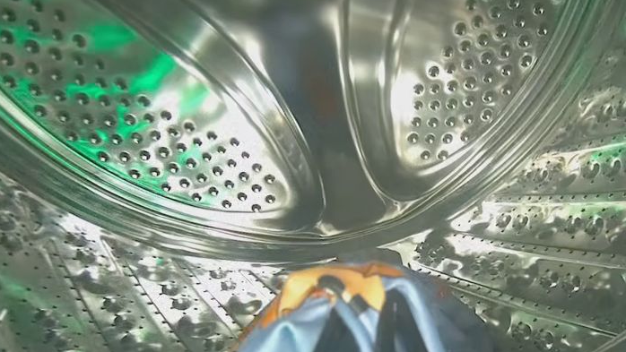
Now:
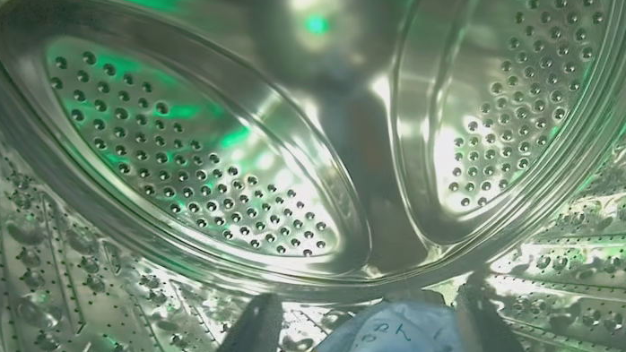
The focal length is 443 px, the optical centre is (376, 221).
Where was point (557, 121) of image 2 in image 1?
[523, 69]
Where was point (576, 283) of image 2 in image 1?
[535, 243]
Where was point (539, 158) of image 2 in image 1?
[503, 109]
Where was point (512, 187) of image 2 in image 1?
[474, 140]
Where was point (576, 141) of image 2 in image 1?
[542, 91]
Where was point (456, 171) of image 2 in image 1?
[415, 121]
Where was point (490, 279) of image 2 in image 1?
[449, 237]
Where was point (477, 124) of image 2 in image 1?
[438, 70]
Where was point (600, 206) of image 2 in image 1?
[564, 162]
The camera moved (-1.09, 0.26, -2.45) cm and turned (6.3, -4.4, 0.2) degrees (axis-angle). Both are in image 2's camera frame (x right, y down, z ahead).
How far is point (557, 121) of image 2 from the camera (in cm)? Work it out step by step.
Same point in image 1: (523, 69)
Lens distortion: small
Corrected for the turn = (523, 69) rotated by (-6.3, 4.4, -0.2) degrees = (556, 118)
Disparity in y = 118 - 121 = -3 px, too small to triangulate
Depth: about 38.3 cm
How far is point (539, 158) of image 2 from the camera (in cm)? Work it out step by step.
Same point in image 1: (503, 109)
Lens distortion: small
Corrected for the turn = (503, 109) rotated by (-6.3, 4.4, -0.2) degrees = (537, 157)
Disparity in x = 537 - 539 = -2 px, too small to triangulate
Depth: about 39.9 cm
